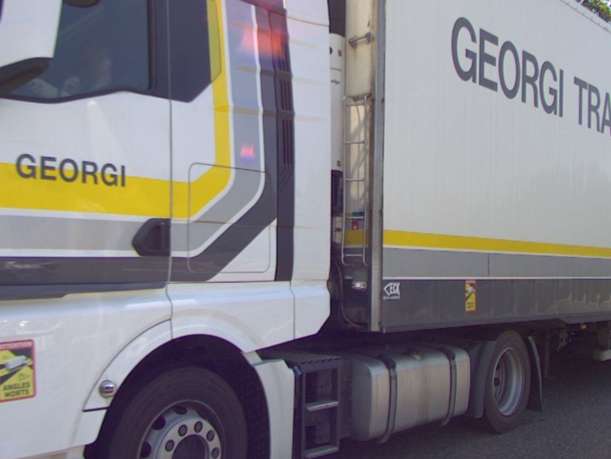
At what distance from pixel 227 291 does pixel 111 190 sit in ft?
2.96

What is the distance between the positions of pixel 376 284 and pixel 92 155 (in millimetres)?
2522

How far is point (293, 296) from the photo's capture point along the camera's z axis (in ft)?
12.7

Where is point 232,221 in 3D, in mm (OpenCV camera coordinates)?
(-414, -46, 3556)

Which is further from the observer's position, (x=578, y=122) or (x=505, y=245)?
(x=578, y=122)

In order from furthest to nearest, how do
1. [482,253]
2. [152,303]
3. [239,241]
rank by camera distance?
[482,253]
[239,241]
[152,303]

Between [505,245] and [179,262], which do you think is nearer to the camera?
[179,262]

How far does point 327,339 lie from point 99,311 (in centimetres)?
252

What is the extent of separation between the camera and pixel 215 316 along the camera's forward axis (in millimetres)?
3433

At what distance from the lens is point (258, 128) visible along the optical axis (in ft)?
12.3

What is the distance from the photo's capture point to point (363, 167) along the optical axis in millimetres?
4797

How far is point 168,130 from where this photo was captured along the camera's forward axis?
330 centimetres

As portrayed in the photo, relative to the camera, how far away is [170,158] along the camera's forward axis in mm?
3281

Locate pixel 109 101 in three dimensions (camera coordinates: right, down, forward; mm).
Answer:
(-932, -588, 2966)

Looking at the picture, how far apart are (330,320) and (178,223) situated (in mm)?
1338

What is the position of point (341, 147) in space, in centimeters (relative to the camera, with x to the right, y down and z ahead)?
(23, -52, 431)

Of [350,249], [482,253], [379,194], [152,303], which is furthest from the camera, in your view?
[482,253]

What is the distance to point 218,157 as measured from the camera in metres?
3.53

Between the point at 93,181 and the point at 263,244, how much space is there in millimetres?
1125

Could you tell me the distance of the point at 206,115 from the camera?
347 centimetres

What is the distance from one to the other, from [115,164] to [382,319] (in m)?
2.38

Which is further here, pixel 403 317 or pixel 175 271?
pixel 403 317

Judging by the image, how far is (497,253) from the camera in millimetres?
5524
